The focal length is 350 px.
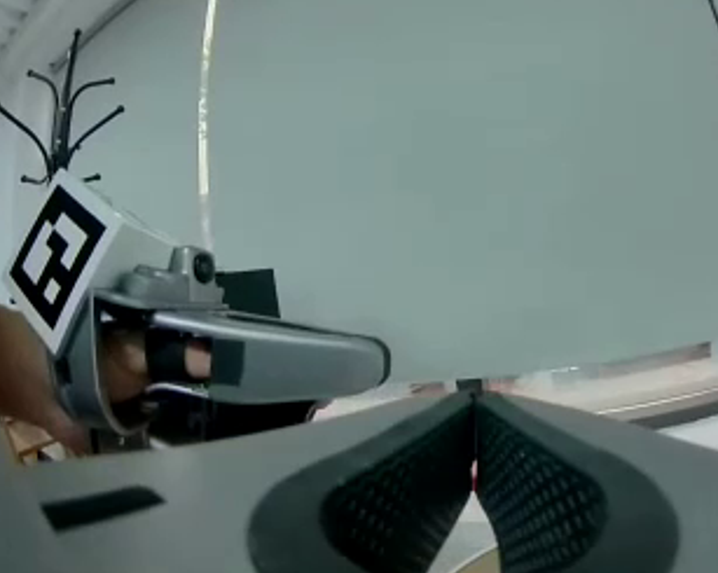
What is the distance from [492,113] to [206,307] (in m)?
0.848

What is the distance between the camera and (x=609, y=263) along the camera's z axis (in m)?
0.710

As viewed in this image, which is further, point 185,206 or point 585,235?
point 185,206

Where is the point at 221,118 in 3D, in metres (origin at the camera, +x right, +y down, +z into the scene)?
(-0.530, -0.580, 1.237)

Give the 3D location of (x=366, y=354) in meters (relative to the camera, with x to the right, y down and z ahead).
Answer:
(0.003, 0.032, 0.173)

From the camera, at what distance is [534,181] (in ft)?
2.527

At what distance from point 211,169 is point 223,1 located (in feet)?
2.360

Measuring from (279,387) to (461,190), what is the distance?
809 mm

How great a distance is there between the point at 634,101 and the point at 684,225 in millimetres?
350

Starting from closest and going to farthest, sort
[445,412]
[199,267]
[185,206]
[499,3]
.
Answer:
1. [445,412]
2. [199,267]
3. [499,3]
4. [185,206]

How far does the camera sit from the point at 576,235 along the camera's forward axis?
0.739 metres

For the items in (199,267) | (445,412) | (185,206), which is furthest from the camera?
(185,206)

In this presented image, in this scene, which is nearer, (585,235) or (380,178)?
(585,235)

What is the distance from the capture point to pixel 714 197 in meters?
0.554

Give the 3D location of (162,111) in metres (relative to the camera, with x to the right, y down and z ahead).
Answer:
(-0.877, -0.689, 1.409)

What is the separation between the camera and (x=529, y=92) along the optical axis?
0.742 meters

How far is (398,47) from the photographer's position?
0.896 metres

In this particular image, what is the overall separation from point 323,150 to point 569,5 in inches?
32.79

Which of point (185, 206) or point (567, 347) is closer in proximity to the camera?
point (567, 347)

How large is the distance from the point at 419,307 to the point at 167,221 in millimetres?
1083

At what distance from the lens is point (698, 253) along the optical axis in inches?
23.51

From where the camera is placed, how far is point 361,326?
1046 millimetres

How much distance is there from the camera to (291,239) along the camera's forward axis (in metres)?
1.128
